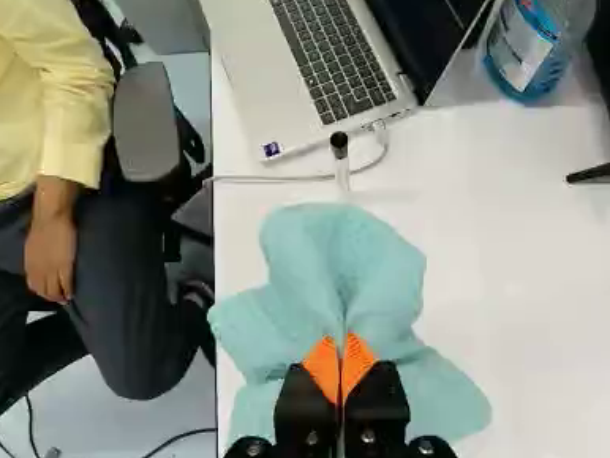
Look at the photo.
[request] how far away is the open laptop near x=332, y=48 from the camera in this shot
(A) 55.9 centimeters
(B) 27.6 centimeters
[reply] A
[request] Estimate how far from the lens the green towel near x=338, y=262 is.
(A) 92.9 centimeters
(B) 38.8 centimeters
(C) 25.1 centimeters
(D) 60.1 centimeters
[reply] C
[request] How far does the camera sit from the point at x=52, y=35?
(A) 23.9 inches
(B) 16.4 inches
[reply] A
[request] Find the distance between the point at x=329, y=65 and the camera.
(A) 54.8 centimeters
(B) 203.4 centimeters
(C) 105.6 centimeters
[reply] A
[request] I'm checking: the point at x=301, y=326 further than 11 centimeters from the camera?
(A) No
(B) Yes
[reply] B
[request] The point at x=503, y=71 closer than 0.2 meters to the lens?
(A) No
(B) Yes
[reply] A
